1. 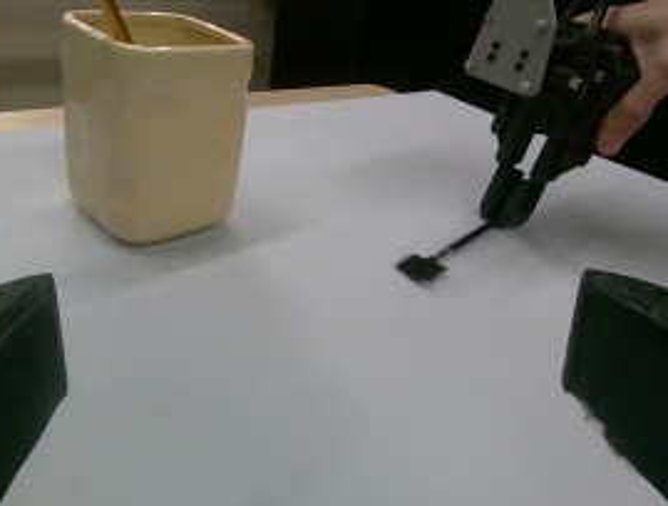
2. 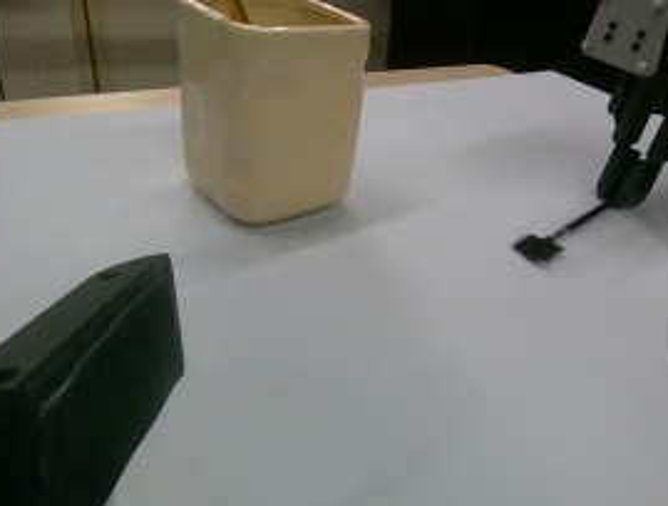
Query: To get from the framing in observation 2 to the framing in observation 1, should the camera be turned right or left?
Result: Right.
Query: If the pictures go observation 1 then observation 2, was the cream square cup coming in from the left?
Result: Yes.
